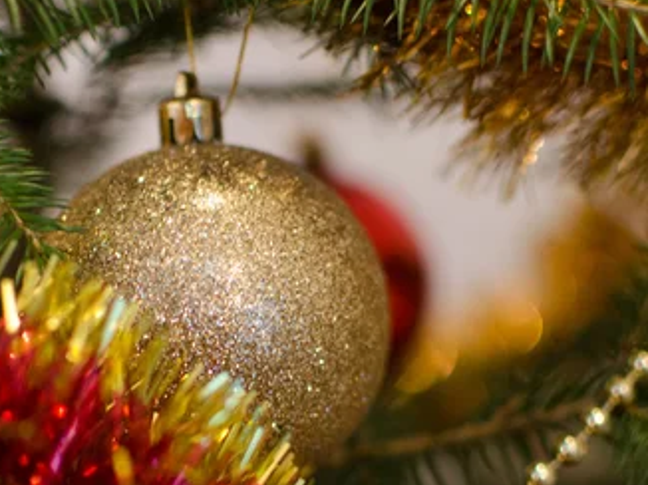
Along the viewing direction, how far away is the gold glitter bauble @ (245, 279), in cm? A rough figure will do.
27 cm
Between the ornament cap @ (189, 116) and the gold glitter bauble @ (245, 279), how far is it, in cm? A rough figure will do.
5 cm
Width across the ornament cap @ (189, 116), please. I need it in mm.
11 mm
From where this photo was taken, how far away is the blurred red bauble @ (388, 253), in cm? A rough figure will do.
37 cm
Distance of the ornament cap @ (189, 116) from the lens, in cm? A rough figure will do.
30 cm
